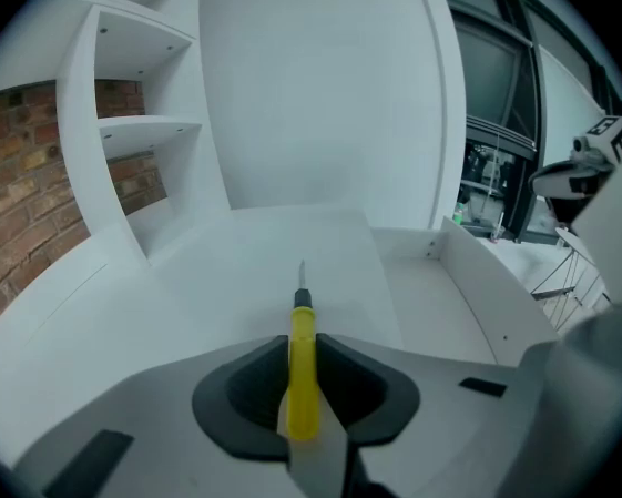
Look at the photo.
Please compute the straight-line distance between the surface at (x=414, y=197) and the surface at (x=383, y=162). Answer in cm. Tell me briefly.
~20.6 centimetres
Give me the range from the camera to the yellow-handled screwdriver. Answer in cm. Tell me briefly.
Roughly 9.5 centimetres from the viewpoint.
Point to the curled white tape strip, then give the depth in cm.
This photo doesn't show any curled white tape strip.
